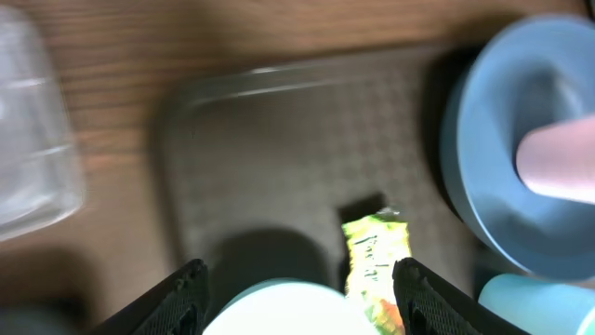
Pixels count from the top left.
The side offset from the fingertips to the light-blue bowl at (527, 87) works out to 212 mm right.
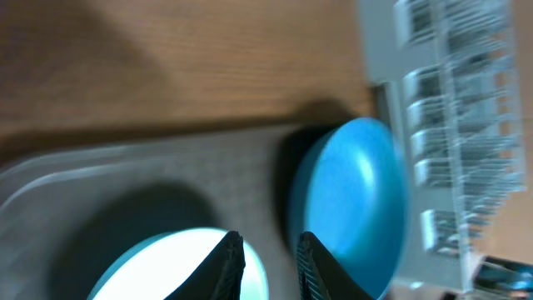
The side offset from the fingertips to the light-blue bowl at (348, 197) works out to 104 mm right.
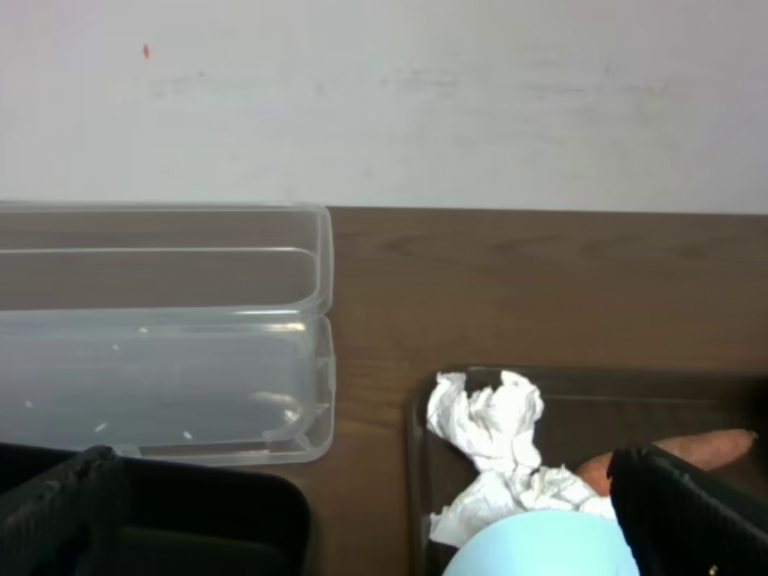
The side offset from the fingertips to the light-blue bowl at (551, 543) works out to 75 mm right.
